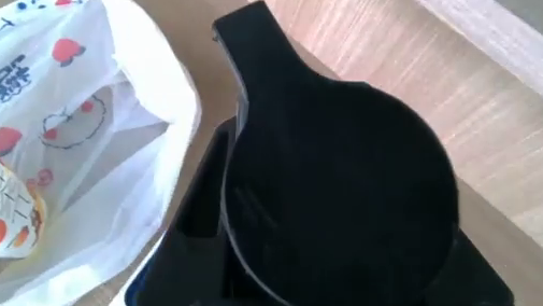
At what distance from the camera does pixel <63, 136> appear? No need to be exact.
It's roughly 36 centimetres from the lens.
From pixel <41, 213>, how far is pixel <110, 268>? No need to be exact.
Somewhere around 9 centimetres.
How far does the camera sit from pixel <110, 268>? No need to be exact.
Depth: 28 centimetres.
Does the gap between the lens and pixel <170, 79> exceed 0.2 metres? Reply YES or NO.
YES.
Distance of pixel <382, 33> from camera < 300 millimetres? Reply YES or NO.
NO.
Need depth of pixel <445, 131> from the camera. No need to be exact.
The depth is 43 centimetres.
